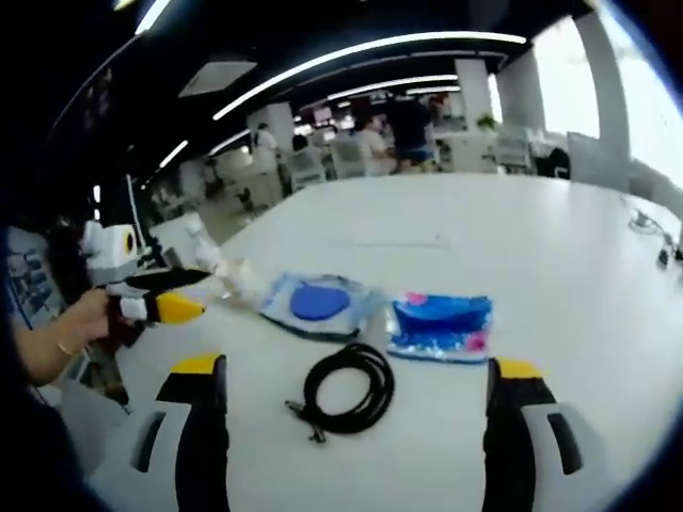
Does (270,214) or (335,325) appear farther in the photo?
(270,214)

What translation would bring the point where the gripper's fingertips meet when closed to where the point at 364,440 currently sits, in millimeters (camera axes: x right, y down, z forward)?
(0, 126, 48)

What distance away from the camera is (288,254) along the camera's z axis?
546mm

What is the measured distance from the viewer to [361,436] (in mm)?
180

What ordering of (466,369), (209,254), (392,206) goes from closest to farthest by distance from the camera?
(466,369)
(209,254)
(392,206)

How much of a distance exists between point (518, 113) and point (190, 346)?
568.2 centimetres

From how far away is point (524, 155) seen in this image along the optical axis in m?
2.069

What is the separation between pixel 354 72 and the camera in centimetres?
400.6

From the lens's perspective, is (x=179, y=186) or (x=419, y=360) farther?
(x=179, y=186)

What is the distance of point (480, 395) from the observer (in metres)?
0.184

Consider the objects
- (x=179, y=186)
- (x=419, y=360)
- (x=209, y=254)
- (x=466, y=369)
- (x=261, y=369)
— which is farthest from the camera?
(x=179, y=186)

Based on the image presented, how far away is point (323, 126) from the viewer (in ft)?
10.286

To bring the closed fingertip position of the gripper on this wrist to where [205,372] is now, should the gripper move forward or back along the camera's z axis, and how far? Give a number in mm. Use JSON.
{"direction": "back", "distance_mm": 54}

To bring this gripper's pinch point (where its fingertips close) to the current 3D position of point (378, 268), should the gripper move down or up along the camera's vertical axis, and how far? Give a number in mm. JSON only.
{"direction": "up", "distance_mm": 41}

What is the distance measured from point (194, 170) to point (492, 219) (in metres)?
6.077

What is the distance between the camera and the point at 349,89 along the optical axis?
14.318 feet

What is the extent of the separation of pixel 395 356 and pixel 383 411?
76 millimetres

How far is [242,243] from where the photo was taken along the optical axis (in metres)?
0.687

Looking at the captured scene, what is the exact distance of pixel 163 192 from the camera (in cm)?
378.4

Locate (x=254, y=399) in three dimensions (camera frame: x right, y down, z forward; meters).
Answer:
(-0.128, 0.180, 0.233)

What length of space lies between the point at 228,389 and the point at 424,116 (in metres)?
2.663

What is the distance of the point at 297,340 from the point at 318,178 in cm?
287.9

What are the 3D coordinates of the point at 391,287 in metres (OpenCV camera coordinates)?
(0.062, 0.044, 0.367)

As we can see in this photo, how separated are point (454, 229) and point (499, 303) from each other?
0.779 ft

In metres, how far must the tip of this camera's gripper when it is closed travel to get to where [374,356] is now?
0.151

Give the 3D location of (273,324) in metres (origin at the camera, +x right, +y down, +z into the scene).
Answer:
(-0.131, 0.106, 0.349)
